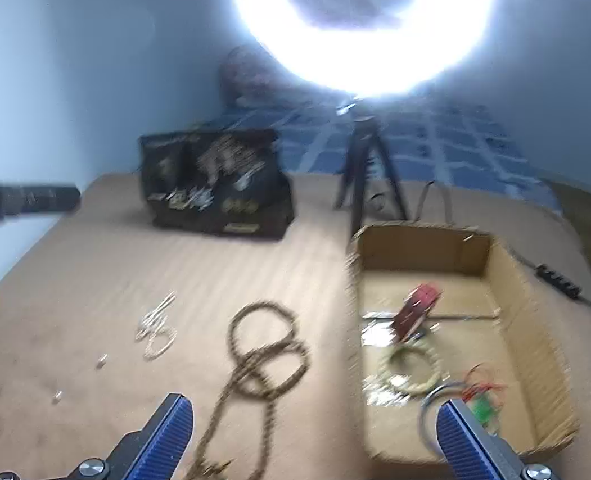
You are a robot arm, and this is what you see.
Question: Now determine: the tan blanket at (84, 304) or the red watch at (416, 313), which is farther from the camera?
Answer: the tan blanket

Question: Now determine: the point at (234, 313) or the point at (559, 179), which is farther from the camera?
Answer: the point at (559, 179)

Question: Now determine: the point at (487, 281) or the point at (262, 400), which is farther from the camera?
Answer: the point at (487, 281)

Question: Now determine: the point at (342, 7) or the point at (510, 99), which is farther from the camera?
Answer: the point at (510, 99)

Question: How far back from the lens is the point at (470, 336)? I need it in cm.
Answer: roughly 31.1 cm

